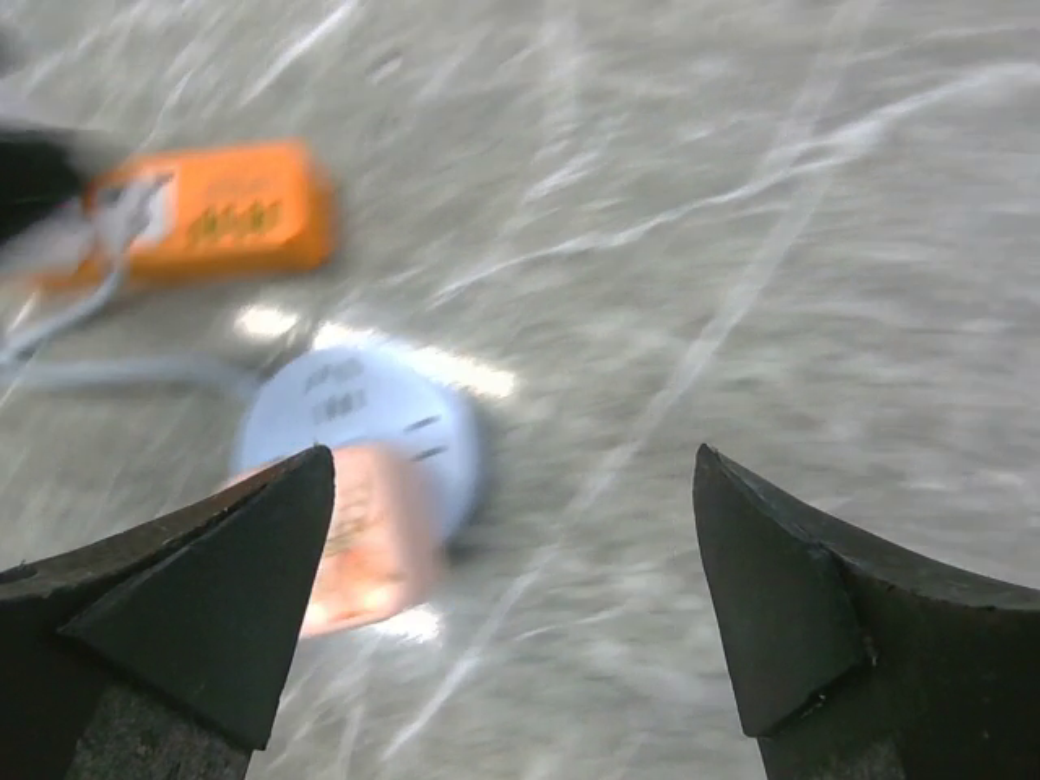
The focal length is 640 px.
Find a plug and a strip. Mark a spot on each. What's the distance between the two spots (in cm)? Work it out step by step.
Plug: pixel (363, 535), depth ≈ 20.0 cm
Strip: pixel (363, 411), depth ≈ 26.6 cm
Gap across the image ≈ 4.0 cm
Depth gap = 26.6 − 20.0 = 6.6 cm
Total distance = √(gap across the image² + depth gap²) = √(4.0² + 6.6²) = 7.7 cm
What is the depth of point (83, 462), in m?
0.30
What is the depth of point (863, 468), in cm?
27.4
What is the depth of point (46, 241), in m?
0.29
